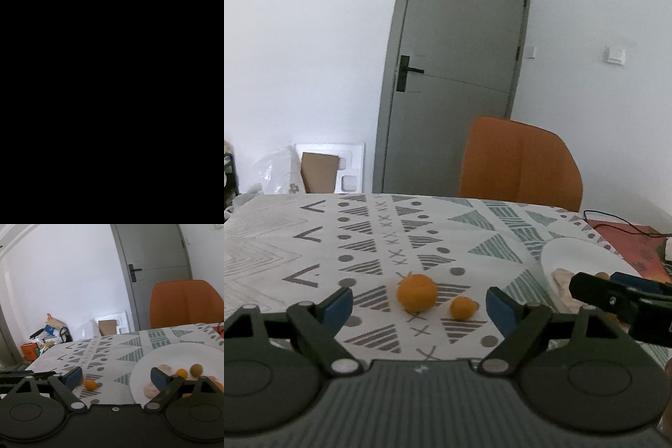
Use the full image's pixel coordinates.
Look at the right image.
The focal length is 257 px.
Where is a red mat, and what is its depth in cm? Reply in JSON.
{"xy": [630, 245], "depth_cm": 45.9}
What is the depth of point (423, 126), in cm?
150.6
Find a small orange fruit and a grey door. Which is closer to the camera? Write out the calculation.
Small orange fruit: pixel (462, 308), depth ~ 23.4 cm
Grey door: pixel (451, 93), depth ~ 142.3 cm
Compare the depths: 23.4 < 142.3
Closer: small orange fruit
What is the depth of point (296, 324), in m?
0.078
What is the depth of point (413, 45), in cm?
121.9
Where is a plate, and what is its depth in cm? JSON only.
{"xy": [578, 255], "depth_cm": 32.9}
